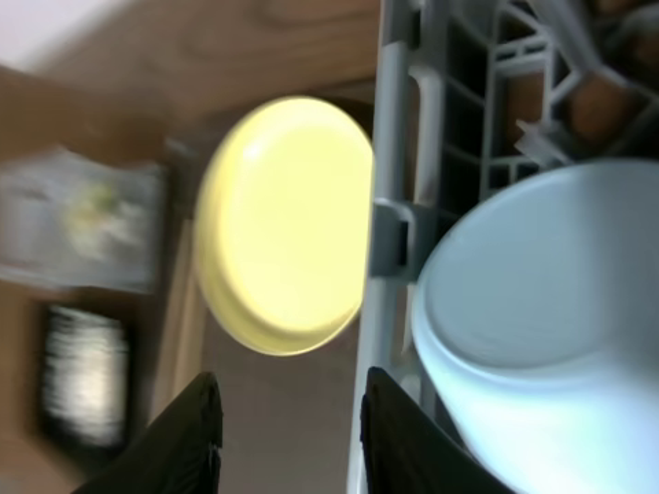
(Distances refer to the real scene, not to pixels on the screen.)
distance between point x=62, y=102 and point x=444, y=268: 731 millimeters
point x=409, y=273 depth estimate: 194 millimeters
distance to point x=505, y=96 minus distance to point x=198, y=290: -162 millimeters
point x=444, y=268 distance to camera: 167 millimeters
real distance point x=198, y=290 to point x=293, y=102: 191 millimeters
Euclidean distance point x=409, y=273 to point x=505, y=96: 117 millimeters
